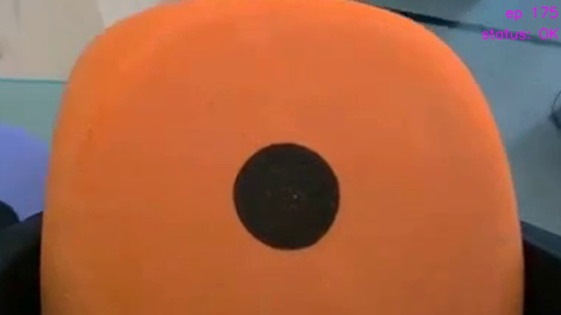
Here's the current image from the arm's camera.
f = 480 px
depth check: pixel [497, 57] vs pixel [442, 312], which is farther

pixel [497, 57]

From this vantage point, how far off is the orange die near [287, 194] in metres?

0.070 metres

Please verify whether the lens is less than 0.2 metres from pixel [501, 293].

yes

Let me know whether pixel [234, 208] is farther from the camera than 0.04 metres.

yes

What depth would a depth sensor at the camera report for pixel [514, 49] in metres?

2.682 metres

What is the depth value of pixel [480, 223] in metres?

0.076 metres

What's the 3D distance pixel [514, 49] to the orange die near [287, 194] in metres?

2.945 metres

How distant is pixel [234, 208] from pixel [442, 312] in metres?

0.034 metres

